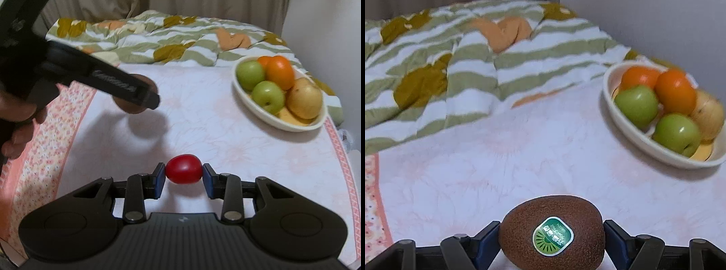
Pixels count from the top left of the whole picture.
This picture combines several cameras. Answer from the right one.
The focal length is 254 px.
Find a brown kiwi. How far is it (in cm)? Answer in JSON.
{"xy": [553, 237], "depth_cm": 12.6}
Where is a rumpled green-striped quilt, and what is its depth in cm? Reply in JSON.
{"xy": [434, 69], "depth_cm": 57.1}
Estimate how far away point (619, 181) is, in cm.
25.2
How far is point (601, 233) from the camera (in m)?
0.135
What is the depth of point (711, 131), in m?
0.281
